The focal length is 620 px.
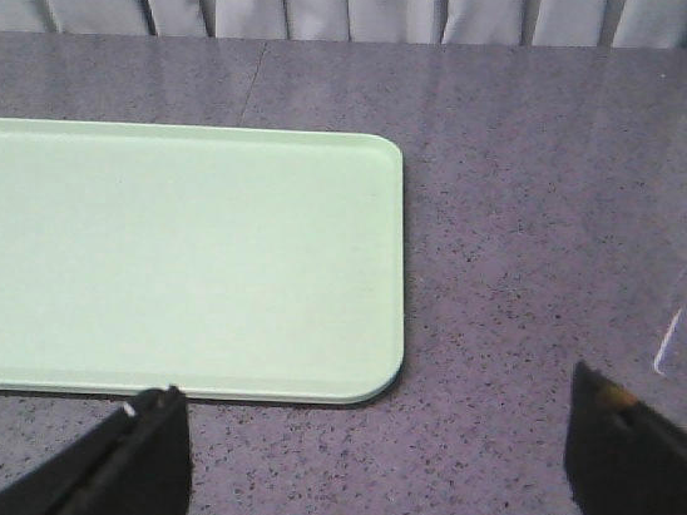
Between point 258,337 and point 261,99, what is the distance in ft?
0.962

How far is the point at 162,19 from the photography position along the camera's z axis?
2.236 feet

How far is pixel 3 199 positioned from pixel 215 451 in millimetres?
273

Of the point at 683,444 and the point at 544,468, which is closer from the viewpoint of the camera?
the point at 683,444

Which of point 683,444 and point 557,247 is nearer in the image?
point 683,444

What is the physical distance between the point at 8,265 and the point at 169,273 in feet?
0.341

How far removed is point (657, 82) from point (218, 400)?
52.8 centimetres

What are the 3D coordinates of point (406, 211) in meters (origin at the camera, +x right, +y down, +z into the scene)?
(0.047, -0.034, 0.452)

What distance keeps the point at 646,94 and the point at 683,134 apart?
74mm

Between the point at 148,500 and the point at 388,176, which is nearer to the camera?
the point at 148,500

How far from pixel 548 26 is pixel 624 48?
88 millimetres

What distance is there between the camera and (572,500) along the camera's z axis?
28.6 centimetres

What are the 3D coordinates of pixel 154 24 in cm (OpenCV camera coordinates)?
(-20.6, -25.4, 68.6)

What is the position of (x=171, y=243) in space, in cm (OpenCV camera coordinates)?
(-11.6, -0.9, 42.2)

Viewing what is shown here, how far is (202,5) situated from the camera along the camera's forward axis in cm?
67.6

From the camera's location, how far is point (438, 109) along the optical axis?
564 millimetres

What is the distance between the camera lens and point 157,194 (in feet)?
1.518

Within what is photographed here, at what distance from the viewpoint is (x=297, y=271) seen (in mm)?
401

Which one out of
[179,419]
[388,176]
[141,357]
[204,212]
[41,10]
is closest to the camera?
[179,419]

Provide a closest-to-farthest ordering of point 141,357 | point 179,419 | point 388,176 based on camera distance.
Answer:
point 179,419 → point 141,357 → point 388,176

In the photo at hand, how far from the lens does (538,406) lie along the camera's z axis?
0.325m

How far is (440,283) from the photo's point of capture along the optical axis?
39.4 cm

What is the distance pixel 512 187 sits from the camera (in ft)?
1.552
